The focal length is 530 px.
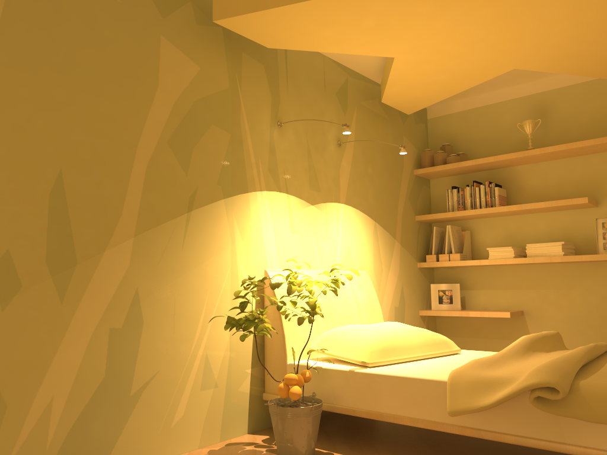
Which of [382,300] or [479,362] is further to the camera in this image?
[382,300]

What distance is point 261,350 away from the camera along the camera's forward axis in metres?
2.97

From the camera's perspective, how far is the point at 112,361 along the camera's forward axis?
7.51 ft

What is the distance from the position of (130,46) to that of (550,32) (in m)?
2.22

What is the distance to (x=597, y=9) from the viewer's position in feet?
8.69

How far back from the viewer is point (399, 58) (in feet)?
10.5

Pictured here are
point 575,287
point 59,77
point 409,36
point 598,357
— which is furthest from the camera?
point 575,287

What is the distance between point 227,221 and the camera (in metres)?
2.86

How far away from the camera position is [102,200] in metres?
2.32

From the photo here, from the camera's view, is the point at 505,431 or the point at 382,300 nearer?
the point at 505,431

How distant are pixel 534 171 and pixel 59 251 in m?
3.52

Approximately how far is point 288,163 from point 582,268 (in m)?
2.36

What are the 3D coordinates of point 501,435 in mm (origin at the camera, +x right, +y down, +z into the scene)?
(777, 816, 2060)

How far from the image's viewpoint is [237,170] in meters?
2.96

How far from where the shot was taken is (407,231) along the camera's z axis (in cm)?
437

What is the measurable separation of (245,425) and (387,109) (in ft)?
8.83

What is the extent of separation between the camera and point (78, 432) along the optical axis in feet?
7.06

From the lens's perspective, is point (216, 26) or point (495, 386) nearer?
point (495, 386)

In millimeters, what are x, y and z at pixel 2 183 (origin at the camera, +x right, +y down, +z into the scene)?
(-1151, -167, 2012)

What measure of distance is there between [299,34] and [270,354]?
1763 millimetres

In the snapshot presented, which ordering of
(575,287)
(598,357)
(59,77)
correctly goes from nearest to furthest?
1. (59,77)
2. (598,357)
3. (575,287)

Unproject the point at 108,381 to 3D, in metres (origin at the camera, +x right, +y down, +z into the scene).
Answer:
(-0.84, 0.66, 2.27)

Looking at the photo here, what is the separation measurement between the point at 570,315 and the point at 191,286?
2.89 metres
